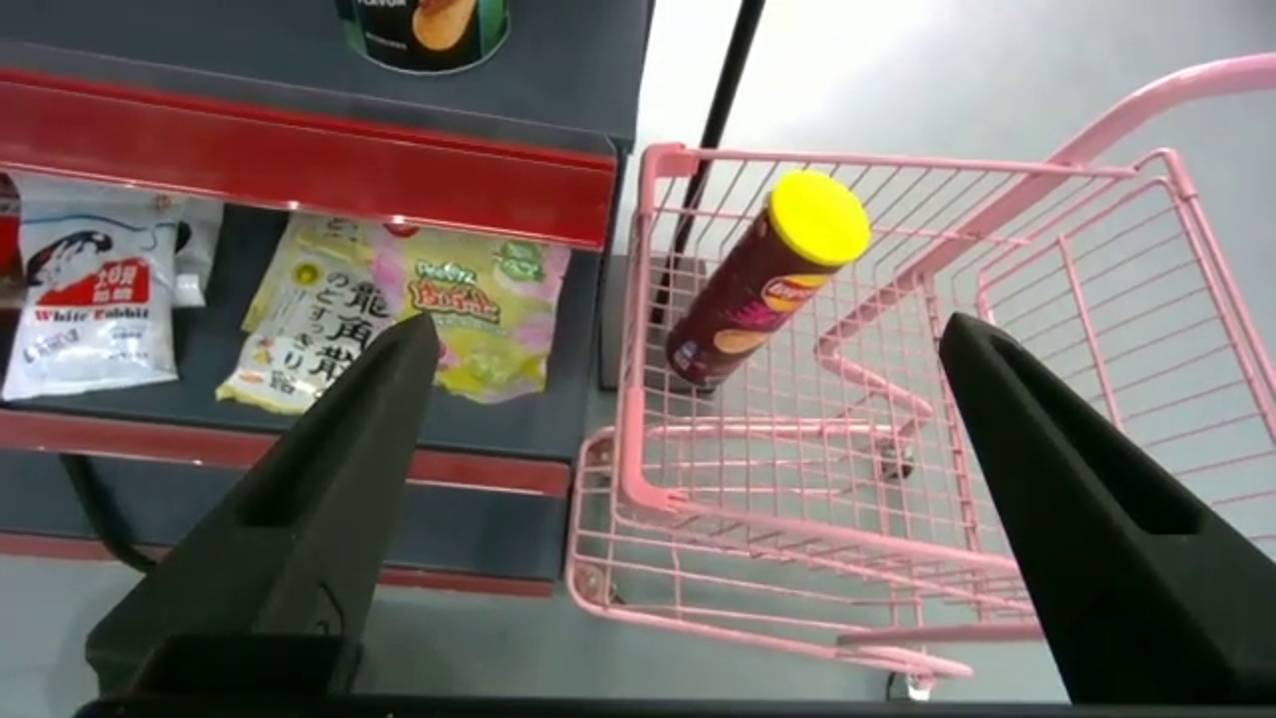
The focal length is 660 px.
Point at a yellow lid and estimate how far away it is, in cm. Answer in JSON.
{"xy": [818, 216], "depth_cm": 40.9}
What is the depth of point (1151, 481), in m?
0.08
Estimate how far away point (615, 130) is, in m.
0.25
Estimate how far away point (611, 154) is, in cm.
25.3
